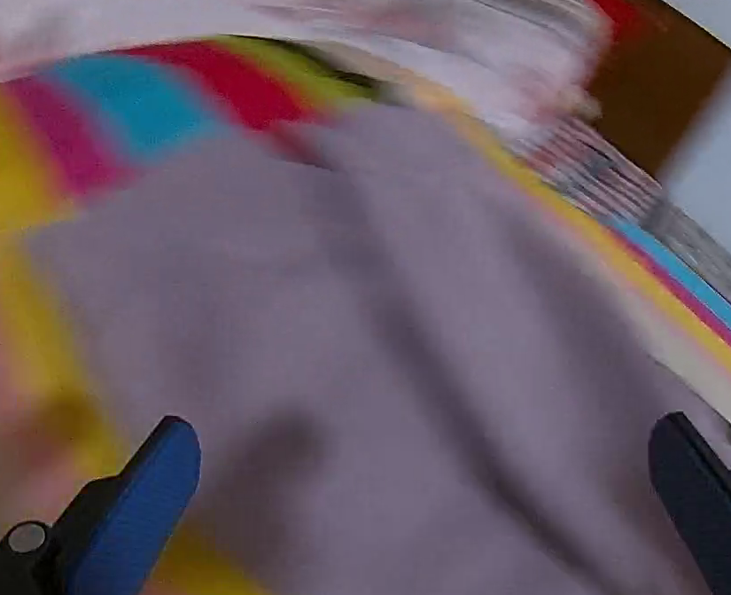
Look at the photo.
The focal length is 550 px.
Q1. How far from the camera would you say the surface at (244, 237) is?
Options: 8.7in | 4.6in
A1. 8.7in

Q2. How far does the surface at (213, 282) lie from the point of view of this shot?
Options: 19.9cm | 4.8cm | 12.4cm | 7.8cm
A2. 19.9cm

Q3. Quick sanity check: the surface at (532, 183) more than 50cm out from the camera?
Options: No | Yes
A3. No

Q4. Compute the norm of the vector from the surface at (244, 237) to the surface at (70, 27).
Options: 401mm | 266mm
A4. 401mm

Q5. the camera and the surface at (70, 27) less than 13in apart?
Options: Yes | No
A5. No

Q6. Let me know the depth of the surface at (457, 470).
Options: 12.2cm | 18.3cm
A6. 18.3cm

